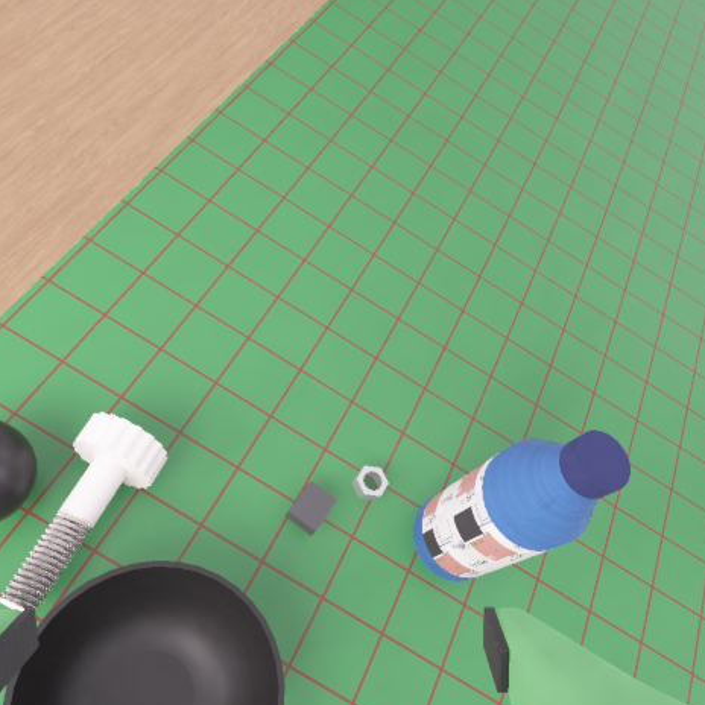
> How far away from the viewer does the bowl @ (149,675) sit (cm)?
33.9
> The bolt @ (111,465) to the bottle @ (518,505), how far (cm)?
21.6
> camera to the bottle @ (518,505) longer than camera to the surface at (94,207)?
no
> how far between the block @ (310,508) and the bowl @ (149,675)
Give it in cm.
12.5
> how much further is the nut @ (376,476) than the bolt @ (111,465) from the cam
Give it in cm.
7.8
